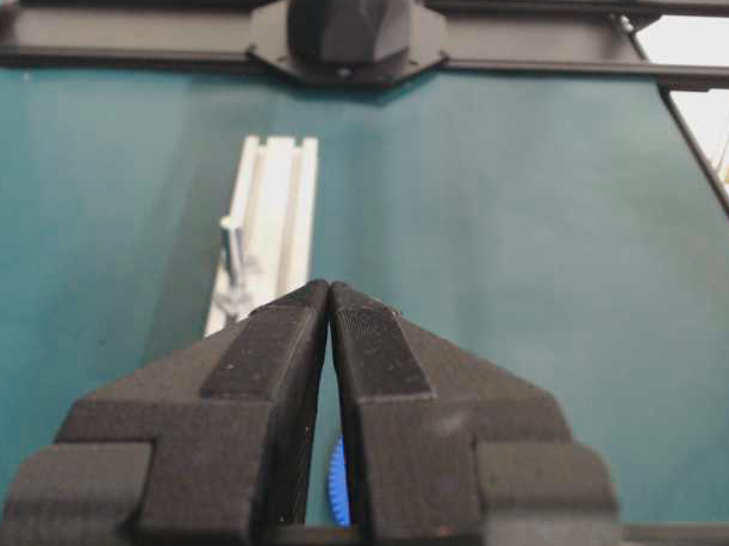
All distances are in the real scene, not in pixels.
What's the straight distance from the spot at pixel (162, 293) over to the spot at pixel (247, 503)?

47.4 centimetres.

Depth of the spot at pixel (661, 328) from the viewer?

52.5 centimetres.

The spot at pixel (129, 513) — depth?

7.6 centimetres.

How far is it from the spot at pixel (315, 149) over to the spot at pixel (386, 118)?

10.6 centimetres.

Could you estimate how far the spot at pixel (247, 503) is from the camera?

8.2 centimetres.

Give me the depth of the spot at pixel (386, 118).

73.7 centimetres.

